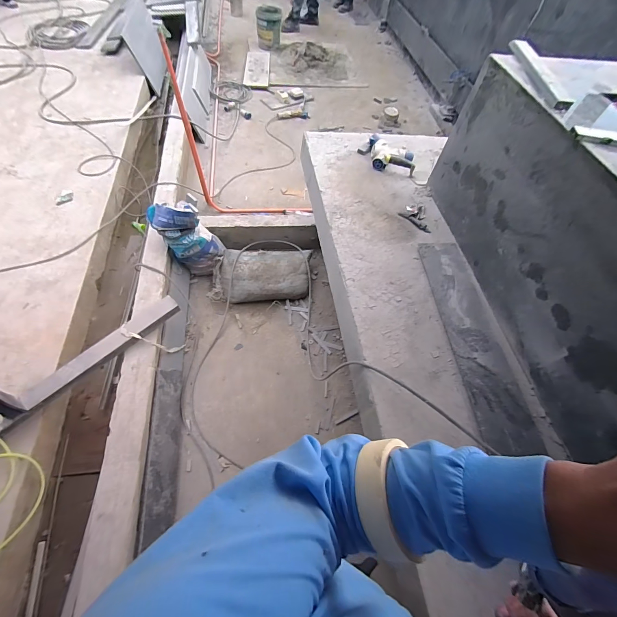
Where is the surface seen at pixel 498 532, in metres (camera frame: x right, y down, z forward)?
(0.120, 0.142, 0.199)

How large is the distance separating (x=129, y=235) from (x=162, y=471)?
5.528 feet

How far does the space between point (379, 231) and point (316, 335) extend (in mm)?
766

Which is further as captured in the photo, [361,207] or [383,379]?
[361,207]

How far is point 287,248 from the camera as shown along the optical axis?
201.2 cm

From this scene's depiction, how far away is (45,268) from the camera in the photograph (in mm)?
1632

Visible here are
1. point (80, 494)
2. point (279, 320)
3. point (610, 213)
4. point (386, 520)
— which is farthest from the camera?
point (279, 320)

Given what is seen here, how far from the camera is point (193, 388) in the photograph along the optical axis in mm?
1502

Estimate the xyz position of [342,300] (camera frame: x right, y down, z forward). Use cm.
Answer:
(10.6, -2.3, 102.1)

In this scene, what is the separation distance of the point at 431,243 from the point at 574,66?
63.2 cm

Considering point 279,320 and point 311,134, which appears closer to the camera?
point 311,134

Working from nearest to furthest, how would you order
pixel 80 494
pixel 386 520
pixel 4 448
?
pixel 386 520
pixel 4 448
pixel 80 494

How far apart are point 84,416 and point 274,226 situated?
4.689ft

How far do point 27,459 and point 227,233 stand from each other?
142.2 cm

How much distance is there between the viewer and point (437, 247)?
1.13 metres

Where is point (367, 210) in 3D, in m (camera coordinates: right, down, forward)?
(0.222, -0.377, 1.245)

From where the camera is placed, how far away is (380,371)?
0.82m

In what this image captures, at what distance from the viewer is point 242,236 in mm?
1957

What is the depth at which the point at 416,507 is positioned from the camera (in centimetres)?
23.1

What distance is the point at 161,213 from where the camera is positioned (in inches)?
60.77

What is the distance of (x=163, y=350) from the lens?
4.731ft

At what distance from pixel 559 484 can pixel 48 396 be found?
5.060 ft

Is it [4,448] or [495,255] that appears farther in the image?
[4,448]
